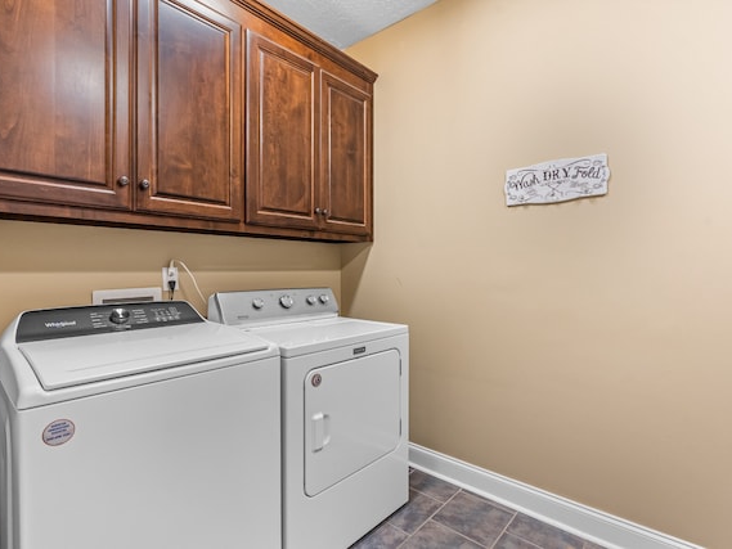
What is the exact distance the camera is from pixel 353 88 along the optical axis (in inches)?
84.7

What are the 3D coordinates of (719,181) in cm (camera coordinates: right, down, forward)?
(124, -32, 129)

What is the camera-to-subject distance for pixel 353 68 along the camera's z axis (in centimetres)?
214

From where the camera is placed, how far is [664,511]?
55.2 inches

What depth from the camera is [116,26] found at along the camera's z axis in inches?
50.7

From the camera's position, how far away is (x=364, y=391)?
5.16ft

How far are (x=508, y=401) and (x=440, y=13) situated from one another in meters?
2.03

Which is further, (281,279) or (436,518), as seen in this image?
(281,279)

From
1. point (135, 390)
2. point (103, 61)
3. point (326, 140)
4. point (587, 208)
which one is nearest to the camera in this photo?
point (135, 390)

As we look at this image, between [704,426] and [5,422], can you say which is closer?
[5,422]

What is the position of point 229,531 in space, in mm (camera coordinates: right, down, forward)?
(-407, 770, 1133)

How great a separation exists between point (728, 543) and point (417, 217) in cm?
180

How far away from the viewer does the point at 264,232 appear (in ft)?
5.81

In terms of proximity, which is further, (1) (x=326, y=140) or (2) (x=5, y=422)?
(1) (x=326, y=140)

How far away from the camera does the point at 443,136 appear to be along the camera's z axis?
2.01 metres

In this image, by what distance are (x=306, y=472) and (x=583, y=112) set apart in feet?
5.94

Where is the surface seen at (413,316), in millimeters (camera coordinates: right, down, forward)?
(275, 245, 2165)

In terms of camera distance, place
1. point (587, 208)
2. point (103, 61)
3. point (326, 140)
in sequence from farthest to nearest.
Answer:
1. point (326, 140)
2. point (587, 208)
3. point (103, 61)

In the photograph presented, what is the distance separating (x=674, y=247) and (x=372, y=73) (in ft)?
5.84

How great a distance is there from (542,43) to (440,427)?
196cm

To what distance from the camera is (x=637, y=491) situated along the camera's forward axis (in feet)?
4.78

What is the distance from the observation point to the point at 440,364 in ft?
6.72

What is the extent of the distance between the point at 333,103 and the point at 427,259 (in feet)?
3.25
